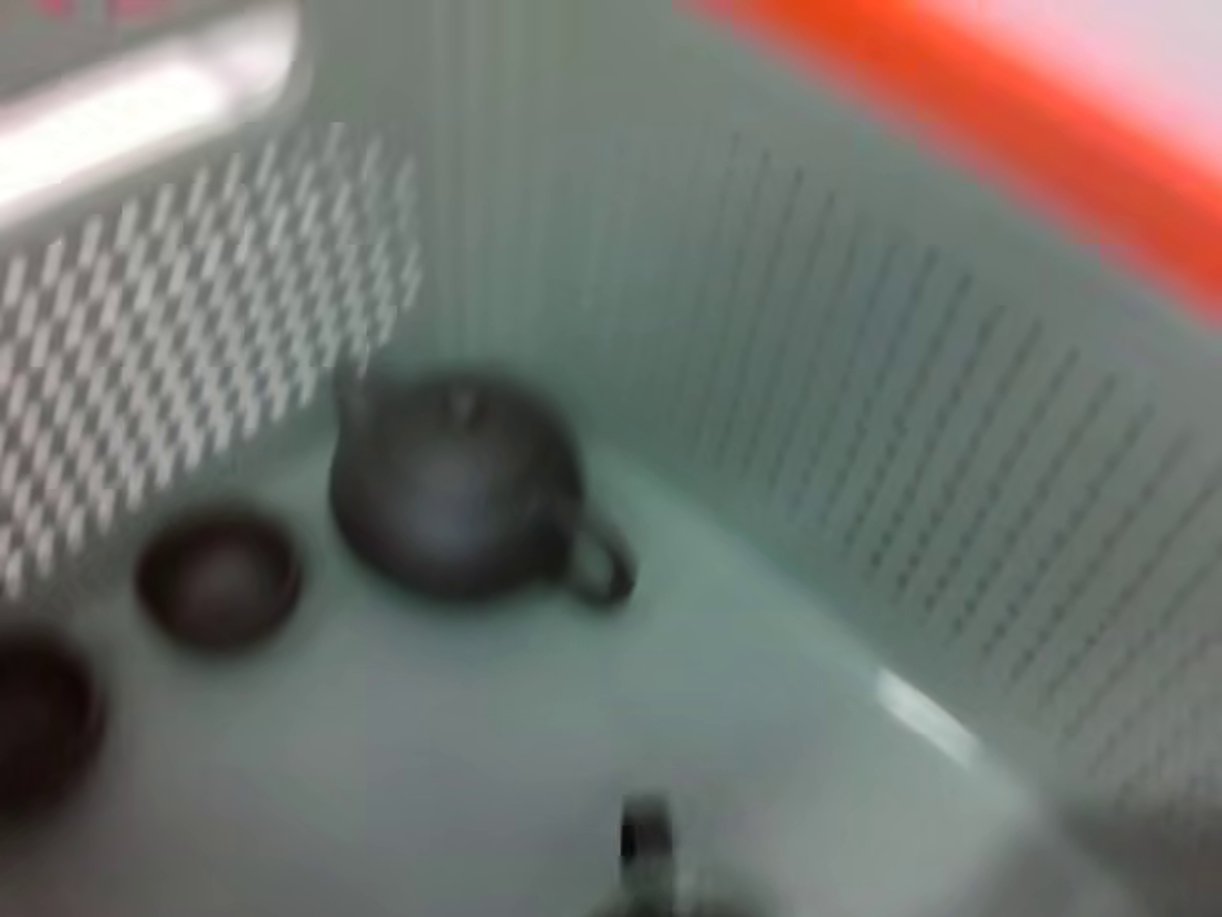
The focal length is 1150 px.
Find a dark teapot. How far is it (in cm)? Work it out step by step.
Location: (459, 486)
Edge pixels: (329, 480), (585, 489)
Apparent size = √((585 − 329)² + (489 − 480)²) = 256 px
Actual size ≈ 8.1 cm
Distance = focal length × actual size ÷ apparent size = 1150 × 8.1 ÷ 256 = 36.4 cm
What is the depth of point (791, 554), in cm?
38.4
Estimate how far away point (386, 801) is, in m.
0.334
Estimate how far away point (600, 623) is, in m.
0.378
